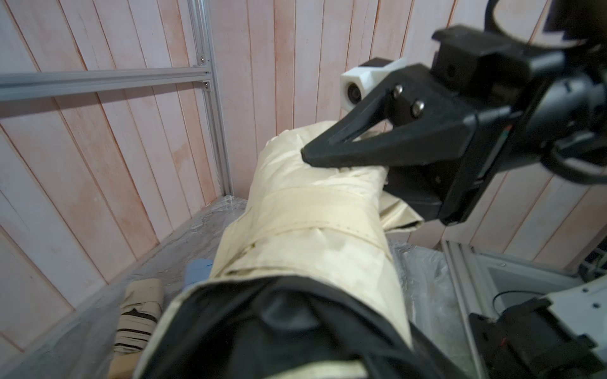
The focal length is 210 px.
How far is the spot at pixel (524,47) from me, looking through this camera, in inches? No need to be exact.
around 4 inches

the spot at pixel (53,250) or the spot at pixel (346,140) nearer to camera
the spot at pixel (346,140)

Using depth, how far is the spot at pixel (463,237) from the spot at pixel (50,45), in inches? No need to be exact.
around 37 inches

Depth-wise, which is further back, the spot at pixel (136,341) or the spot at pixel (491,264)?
the spot at pixel (491,264)

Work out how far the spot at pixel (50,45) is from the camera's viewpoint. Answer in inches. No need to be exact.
around 13 inches

